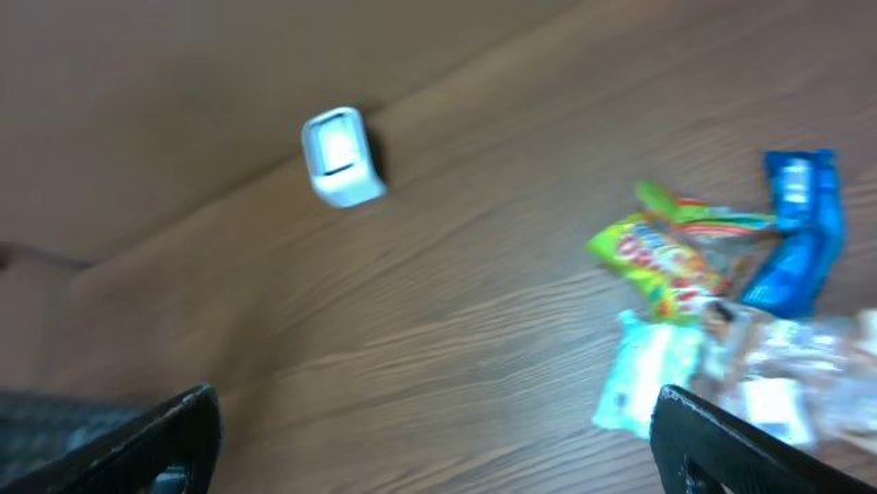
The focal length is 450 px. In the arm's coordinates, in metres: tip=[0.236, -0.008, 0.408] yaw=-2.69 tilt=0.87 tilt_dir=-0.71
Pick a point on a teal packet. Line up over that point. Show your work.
Teal packet: at (659, 350)
Where the gripper would land: (609, 409)
Error right in the image ≈ 0.054 m
Error up in the image ≈ 0.054 m
Image right, in the arm's axes = (cos(yaw), sin(yaw)) = (cos(-2.69), sin(-2.69)) = (-0.900, -0.436)
Image up, in the arm's axes = (-sin(yaw), cos(yaw)) = (0.436, -0.900)
Move = error right × image right + error up × image up = 0.054 × (-0.900, -0.436) + 0.054 × (0.436, -0.900) = (-0.025, -0.072) m
Goal = tip + move = (0.236, -0.008) + (-0.025, -0.072) = (0.211, -0.080) m
Distance to move = √((-0.025)² + (-0.072)²) = 0.076 m
Lined up before the move (within 0.02 m)? 0.076 ≥ 0.02, so no
